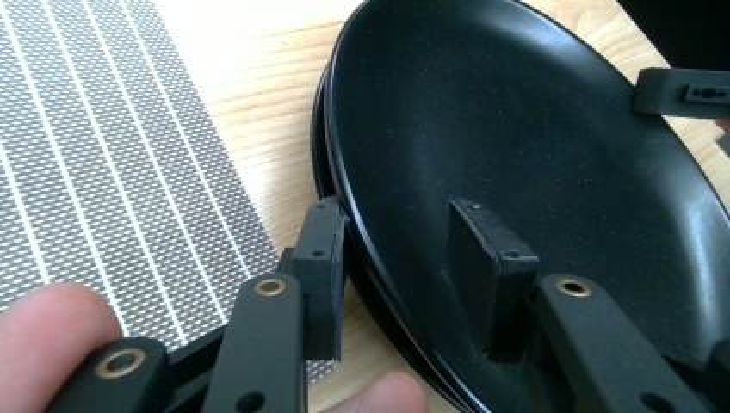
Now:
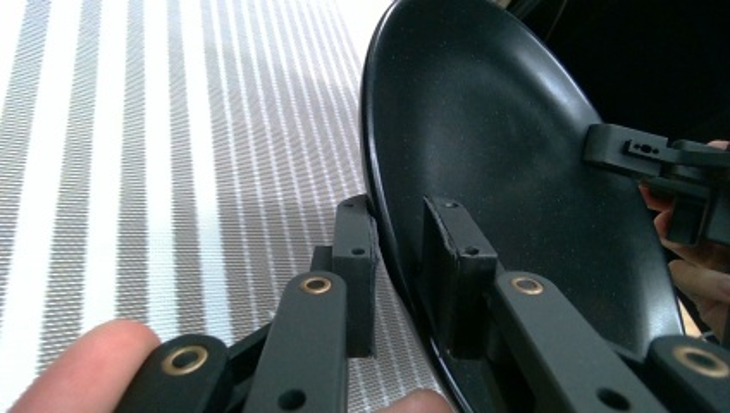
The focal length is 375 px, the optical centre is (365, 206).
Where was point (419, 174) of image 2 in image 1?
moved
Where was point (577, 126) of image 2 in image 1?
moved
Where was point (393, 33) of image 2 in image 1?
moved
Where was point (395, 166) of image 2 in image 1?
moved
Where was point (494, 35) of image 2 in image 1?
moved
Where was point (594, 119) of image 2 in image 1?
moved
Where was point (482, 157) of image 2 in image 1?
moved
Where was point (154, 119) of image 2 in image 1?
out of view
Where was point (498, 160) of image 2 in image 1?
moved
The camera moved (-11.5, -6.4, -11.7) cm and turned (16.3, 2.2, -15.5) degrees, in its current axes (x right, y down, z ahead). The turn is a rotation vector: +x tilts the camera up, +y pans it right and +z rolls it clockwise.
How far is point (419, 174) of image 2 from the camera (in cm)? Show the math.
In image 1: it moved, so can't triangulate
Depth by eye ≈ 15.7 cm
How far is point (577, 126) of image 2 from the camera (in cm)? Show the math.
In image 1: it moved, so can't triangulate
Depth by eye ≈ 22.4 cm
